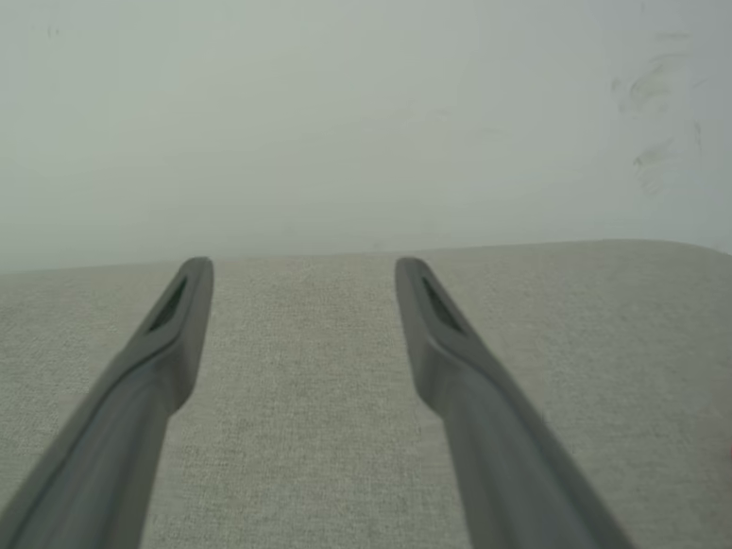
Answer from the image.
What's the distance from my viewpoint to the surface at 589,317?
1: 37 cm 2: 54 cm 3: 113 cm 4: 78 cm
1
how far away is the surface at 101,413 from the camera in this shot
1: 3 cm 2: 7 cm
2
Order the surface at 575,264 and the surface at 379,21 by distance to the camera: which is closest?
1: the surface at 379,21 2: the surface at 575,264
2
I'd like the distance from the camera to the surface at 563,232.
1: 178 cm 2: 111 cm 3: 69 cm
3
Estimate the distance between the camera and the surface at 178,327.
1: 18 cm 2: 40 cm 3: 87 cm 4: 8 cm
4
